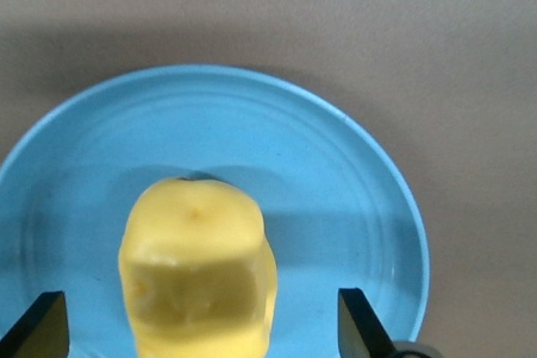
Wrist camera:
In this picture, the potato is positioned, with respect to the blue plate seen at [325, 170], to the left.
The blue plate seen at [325, 170] is the target; the vertical direction the potato needs to travel in the image is up.
